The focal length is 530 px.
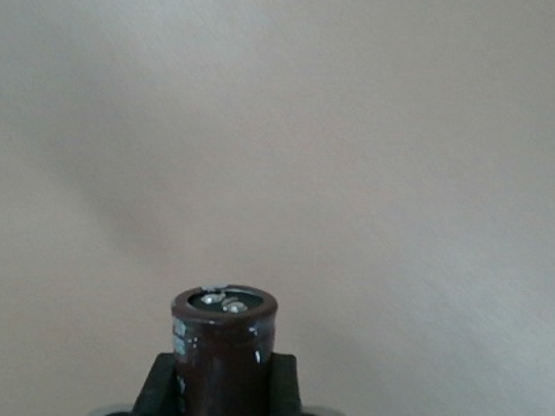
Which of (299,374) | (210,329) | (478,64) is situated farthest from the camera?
(299,374)

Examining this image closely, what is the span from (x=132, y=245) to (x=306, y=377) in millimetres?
122

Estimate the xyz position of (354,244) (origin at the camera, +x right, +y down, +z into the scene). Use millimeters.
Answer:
(41, 19, 286)

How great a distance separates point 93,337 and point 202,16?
0.605 ft

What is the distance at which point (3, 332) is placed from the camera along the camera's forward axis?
29.1 cm

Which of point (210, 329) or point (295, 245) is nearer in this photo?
point (210, 329)

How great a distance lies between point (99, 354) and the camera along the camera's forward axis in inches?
11.56

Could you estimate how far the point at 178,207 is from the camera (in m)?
0.282

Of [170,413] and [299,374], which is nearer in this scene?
[170,413]

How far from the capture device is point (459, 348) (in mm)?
295

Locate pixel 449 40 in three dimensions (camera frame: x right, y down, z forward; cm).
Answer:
(8.7, -8.5, 27.0)

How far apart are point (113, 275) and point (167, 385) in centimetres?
15.8

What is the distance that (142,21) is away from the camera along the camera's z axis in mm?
267

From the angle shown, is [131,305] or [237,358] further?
[131,305]

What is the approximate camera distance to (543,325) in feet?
0.963

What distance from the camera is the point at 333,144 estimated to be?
0.277 meters

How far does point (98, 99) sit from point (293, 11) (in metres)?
0.111

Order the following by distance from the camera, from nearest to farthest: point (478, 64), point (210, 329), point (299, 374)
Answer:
point (210, 329) < point (478, 64) < point (299, 374)

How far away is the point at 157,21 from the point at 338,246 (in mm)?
151

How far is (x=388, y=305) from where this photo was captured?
29.1 cm

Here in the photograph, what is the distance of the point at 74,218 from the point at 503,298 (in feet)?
0.780

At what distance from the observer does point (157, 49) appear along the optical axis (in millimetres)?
269

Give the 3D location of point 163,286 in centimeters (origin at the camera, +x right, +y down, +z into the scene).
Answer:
(-6.3, 4.3, 28.8)
